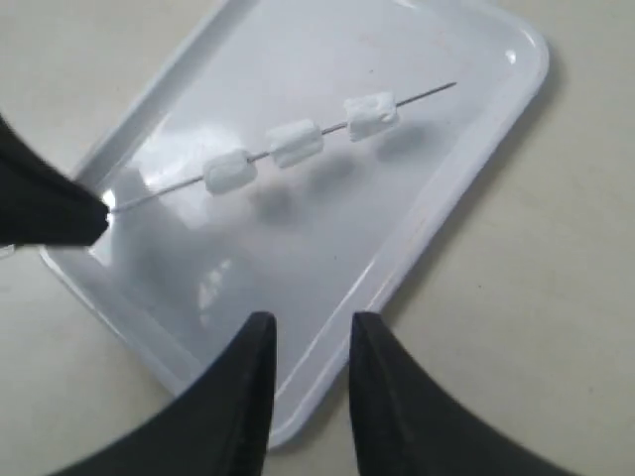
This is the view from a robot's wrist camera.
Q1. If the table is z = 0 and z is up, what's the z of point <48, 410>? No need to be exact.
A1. Its height is 0.00 m.

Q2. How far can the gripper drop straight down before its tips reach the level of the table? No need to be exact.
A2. The drop is 0.12 m.

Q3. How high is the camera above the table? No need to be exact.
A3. The camera is at 0.24 m.

